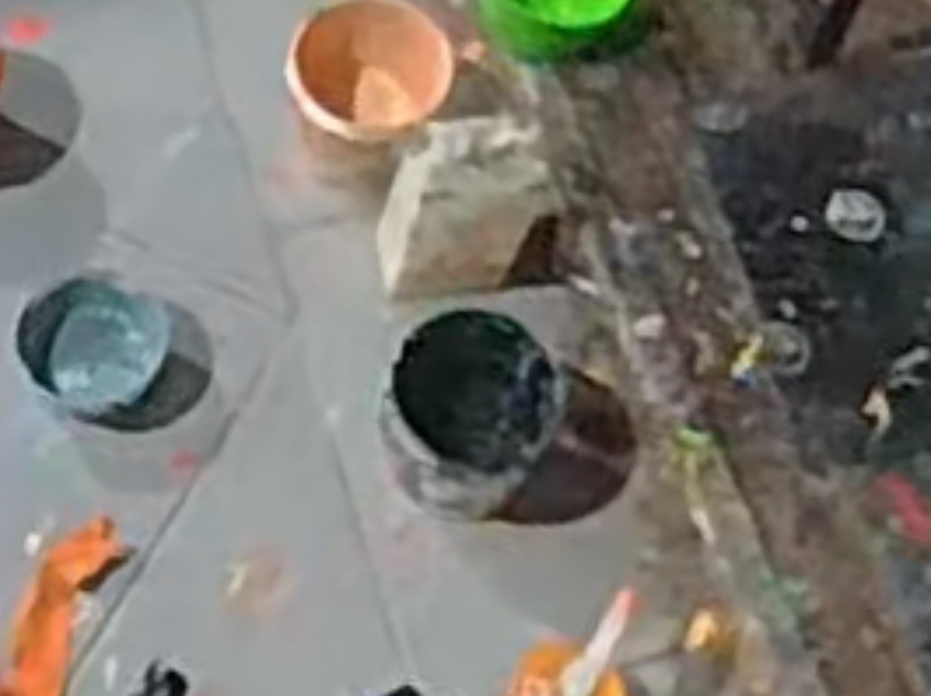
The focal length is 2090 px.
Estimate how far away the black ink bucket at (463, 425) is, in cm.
155.5
